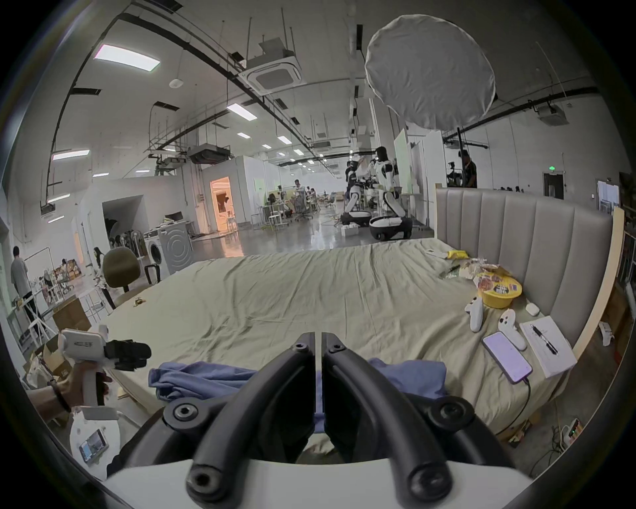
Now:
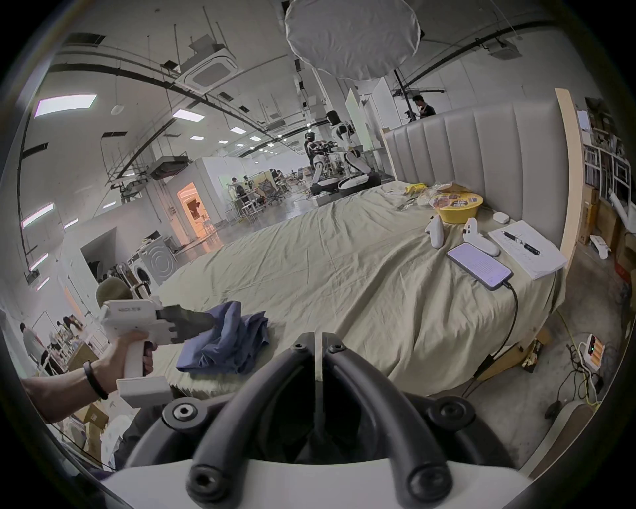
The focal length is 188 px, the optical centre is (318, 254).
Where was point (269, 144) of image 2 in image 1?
[310, 161]
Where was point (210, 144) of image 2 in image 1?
[254, 145]
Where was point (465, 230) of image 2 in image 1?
[502, 319]
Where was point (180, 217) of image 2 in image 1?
[206, 206]
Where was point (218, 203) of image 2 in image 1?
[247, 204]
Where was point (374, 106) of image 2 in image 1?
[422, 150]
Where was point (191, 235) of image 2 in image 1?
[212, 227]
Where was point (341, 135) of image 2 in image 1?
[385, 173]
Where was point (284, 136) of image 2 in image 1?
[325, 157]
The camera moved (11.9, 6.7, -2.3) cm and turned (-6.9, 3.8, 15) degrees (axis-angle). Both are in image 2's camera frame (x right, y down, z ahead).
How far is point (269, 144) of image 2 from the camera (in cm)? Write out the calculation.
Match in image 1: (310, 161)
Lens distortion: too large to triangulate
Estimated depth: about 656.2 cm
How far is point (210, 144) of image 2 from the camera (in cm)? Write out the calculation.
Match in image 1: (254, 145)
Lens distortion: too large to triangulate
Estimated depth: about 609.7 cm
